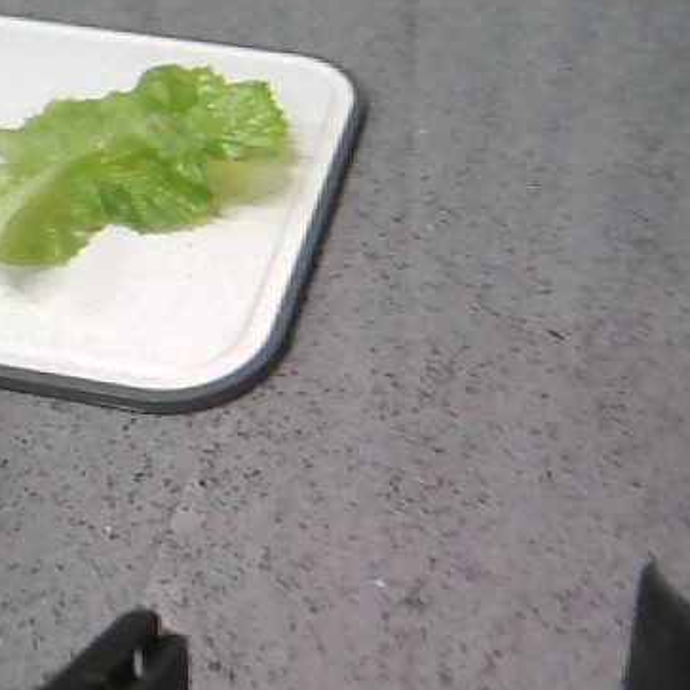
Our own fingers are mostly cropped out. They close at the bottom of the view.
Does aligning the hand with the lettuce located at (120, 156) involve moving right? No
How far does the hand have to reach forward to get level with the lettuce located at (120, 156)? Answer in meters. 0.313 m
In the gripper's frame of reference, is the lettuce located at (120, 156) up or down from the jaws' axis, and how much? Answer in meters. Up by 0.034 m
